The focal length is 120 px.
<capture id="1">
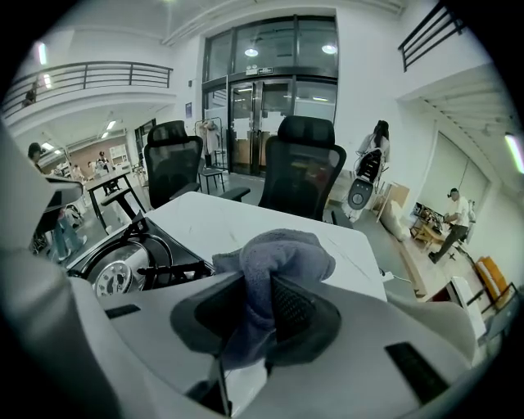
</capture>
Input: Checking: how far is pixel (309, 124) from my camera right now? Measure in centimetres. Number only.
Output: 62.6
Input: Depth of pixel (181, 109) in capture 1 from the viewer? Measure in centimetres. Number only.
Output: 268.5
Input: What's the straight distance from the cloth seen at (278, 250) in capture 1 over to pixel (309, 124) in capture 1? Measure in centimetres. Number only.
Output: 82.6
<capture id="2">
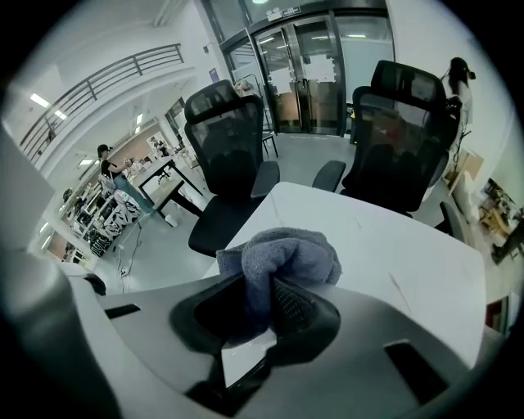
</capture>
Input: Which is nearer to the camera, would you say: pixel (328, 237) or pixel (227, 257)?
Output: pixel (227, 257)
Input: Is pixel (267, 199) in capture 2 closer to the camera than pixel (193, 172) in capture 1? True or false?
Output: True
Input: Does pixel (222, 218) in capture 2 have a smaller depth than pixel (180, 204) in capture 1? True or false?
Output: False
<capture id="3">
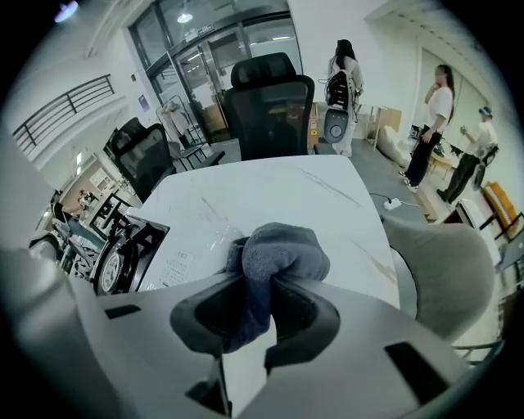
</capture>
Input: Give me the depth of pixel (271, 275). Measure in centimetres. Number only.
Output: 9.4
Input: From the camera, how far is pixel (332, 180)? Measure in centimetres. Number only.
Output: 24.4
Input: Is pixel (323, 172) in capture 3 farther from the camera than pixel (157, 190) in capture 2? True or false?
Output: False
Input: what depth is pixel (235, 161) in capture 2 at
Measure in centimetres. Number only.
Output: 71.6
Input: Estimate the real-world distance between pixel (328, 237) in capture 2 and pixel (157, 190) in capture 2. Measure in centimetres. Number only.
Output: 385.7
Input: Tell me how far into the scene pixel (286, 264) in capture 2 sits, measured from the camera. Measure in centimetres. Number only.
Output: 9.9
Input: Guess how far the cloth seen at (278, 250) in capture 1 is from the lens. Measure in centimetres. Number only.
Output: 10.2
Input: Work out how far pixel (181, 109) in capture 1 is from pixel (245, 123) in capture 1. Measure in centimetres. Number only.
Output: 212.5
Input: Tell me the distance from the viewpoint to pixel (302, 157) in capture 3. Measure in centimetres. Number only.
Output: 31.7
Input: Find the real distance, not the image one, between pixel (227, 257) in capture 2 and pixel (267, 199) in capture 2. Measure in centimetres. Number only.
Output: 23.9
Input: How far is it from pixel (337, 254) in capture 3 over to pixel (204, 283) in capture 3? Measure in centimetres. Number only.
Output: 17.1
